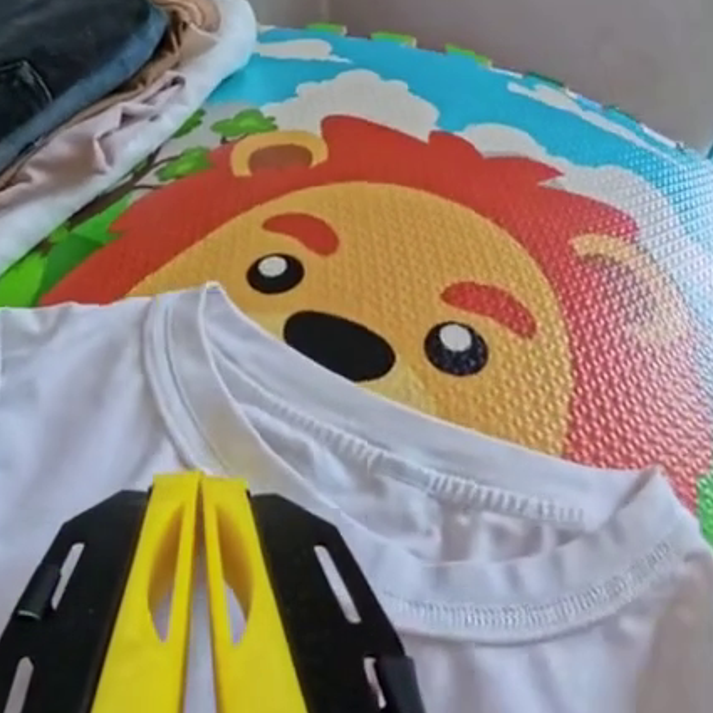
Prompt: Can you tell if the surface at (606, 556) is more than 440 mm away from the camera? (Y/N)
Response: N

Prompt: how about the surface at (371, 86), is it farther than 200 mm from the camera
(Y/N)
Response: Y

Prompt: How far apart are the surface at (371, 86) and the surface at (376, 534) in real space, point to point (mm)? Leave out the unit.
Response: 413

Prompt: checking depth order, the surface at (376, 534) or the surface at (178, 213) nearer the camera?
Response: surface at (376, 534)

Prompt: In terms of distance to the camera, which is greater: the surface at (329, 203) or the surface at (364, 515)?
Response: surface at (329, 203)

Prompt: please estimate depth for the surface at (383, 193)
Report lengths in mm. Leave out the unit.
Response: 330

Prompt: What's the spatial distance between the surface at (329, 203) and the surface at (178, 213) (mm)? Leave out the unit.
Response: 106

